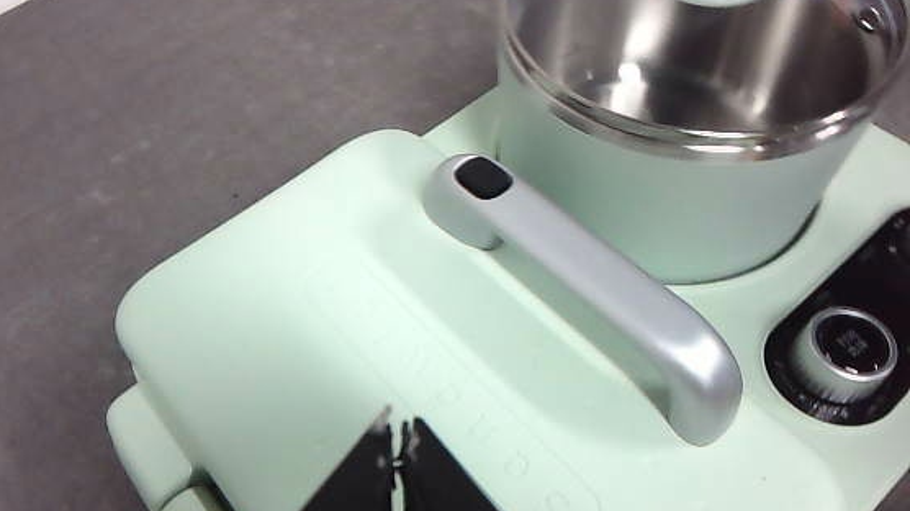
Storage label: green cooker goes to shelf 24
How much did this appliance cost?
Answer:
I can't tell the price from a photo.
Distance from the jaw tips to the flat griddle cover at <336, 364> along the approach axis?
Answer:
150 mm
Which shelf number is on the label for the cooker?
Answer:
Shelf 24
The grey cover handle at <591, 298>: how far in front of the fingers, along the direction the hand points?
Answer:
130 mm
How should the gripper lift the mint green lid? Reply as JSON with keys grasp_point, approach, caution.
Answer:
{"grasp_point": "middle of the handle bar", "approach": "close the jaws across the bar's narrow side", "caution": "lift slowly in case the lid is hinged or latched, and don't knock the pot"}
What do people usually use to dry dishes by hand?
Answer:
A tea towel
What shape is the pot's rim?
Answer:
Round
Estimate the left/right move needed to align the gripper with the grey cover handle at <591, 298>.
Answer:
65 mm right
